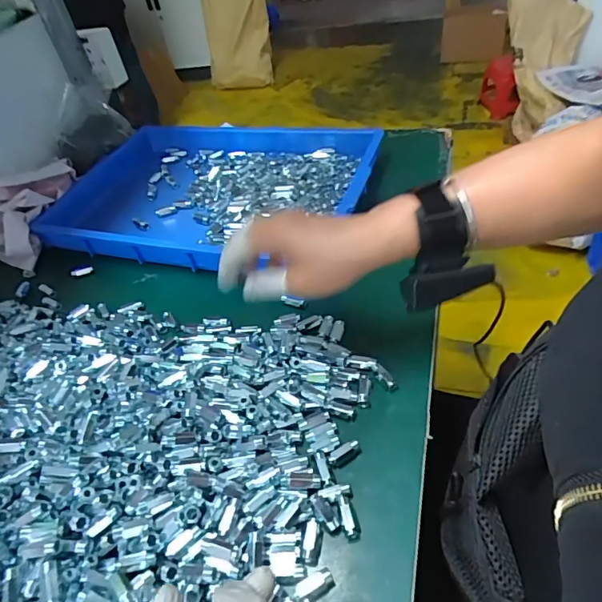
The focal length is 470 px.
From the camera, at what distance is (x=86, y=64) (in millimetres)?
780

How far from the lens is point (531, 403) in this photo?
31.4 cm

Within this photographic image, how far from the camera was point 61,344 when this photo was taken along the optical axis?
0.491 m

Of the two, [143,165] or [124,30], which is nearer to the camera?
[143,165]

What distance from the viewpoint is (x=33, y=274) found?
2.078ft

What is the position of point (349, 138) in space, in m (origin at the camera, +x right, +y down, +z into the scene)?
(0.071, -0.237, 0.690)

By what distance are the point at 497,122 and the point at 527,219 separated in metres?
2.484

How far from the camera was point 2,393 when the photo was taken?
0.440 metres

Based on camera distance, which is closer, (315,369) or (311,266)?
(311,266)

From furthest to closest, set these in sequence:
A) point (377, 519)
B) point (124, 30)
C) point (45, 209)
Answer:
point (124, 30) > point (45, 209) > point (377, 519)

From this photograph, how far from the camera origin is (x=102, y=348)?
1.557 feet

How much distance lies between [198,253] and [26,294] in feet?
0.782

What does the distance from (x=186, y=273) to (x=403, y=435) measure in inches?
13.28

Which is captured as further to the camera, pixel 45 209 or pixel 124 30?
pixel 124 30

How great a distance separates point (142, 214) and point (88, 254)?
93mm

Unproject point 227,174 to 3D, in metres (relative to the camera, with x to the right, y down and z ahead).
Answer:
(-0.110, -0.191, 0.712)

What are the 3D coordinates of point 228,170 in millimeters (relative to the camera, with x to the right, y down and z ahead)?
(-111, -201, 727)

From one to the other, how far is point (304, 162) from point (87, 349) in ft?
1.319

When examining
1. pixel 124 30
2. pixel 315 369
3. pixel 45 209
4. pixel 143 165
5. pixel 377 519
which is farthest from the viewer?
pixel 124 30

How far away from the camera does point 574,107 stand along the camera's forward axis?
1.687 meters

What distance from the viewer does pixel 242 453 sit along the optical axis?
1.249 ft

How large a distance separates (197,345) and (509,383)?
0.289m

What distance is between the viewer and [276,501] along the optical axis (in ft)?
1.149
